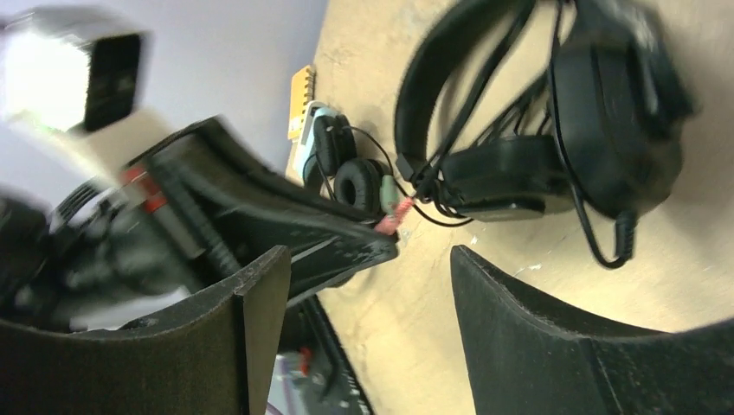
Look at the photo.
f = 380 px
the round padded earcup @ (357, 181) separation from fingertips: 21.2 cm
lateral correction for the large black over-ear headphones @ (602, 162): right
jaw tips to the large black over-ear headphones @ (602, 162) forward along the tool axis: 2.7 cm
